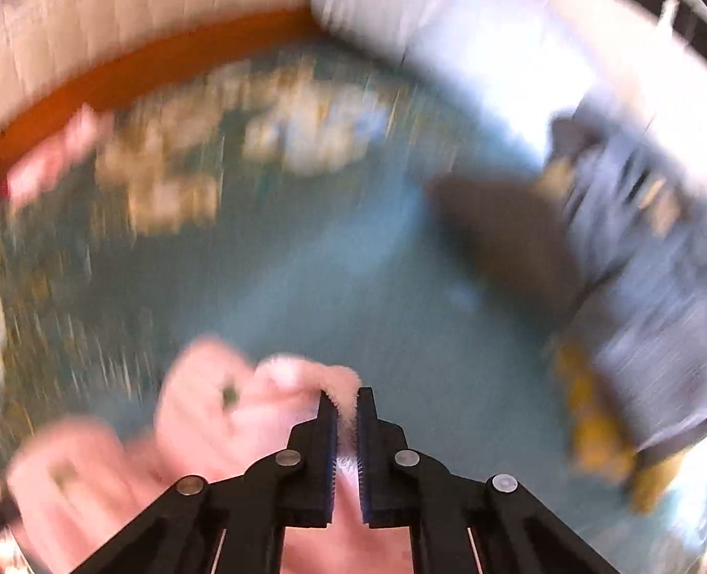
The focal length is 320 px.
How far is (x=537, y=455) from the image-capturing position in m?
0.195

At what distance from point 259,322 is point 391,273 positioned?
0.397 feet

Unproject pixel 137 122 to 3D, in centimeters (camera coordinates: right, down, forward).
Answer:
(-38.6, -31.2, 42.3)

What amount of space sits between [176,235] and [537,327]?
36.8cm

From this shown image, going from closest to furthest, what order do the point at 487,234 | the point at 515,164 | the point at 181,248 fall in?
1. the point at 487,234
2. the point at 181,248
3. the point at 515,164

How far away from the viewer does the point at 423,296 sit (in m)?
0.269

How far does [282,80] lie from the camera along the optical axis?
0.514 m

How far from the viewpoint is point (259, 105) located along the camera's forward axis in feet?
1.478

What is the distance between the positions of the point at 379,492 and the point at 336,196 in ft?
1.005

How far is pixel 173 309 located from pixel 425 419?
0.222 m

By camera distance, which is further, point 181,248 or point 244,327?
point 181,248

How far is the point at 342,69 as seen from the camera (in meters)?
0.565

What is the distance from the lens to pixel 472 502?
0.195 feet

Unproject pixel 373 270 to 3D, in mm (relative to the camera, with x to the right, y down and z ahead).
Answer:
(18, -15, 280)

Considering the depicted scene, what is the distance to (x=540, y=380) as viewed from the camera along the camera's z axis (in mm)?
233

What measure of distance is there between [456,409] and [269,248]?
8.35 inches

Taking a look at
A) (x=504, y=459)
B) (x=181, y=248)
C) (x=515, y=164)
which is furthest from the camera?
(x=515, y=164)

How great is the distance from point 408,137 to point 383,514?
45.5cm

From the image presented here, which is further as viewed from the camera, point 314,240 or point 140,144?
point 140,144

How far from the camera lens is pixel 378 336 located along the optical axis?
24.5 cm

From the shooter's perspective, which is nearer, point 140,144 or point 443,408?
point 443,408

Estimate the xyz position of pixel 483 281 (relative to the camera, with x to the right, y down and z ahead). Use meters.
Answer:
(0.123, -0.007, 0.284)

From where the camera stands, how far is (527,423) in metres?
0.211
